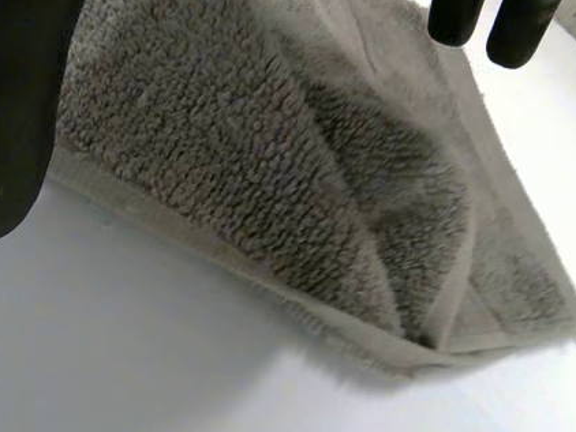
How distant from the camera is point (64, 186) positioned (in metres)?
0.157

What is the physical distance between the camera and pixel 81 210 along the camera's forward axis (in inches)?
6.18

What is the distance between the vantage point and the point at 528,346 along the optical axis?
0.754ft

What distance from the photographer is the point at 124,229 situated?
16.1cm

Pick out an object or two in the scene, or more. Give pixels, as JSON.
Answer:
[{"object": "towel", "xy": [272, 169]}]

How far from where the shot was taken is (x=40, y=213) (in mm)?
151

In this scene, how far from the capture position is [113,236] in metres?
0.159
